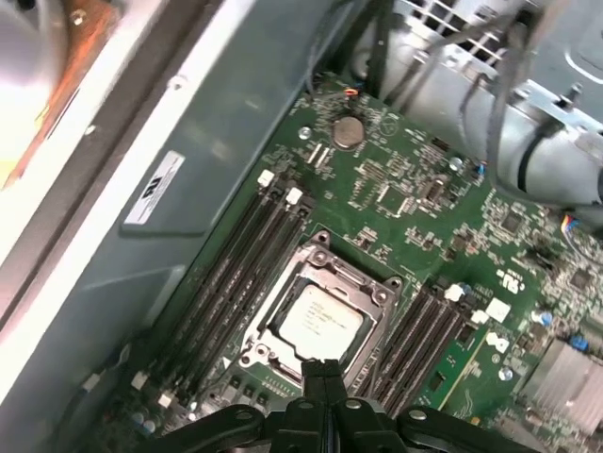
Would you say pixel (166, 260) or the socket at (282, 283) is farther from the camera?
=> socket at (282, 283)
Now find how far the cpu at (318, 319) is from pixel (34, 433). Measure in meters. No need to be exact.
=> 0.15
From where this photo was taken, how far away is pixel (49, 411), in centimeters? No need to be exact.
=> 17
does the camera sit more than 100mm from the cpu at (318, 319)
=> Yes.
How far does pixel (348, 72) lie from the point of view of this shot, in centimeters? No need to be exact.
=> 26
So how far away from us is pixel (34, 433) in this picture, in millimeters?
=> 169
